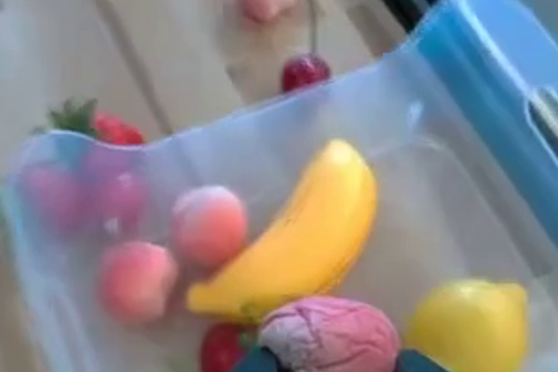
the lemon at pixel column 466, row 329 camera distance = 21.8cm
closer to viewer the yellow banana at pixel column 298, row 259 vs the tupperware at pixel column 528, row 202 = the yellow banana
the small pink fruit at pixel column 138, row 270 range from camera = 23.3cm
the small pink fruit at pixel column 138, row 270 grip opening = 2.8cm
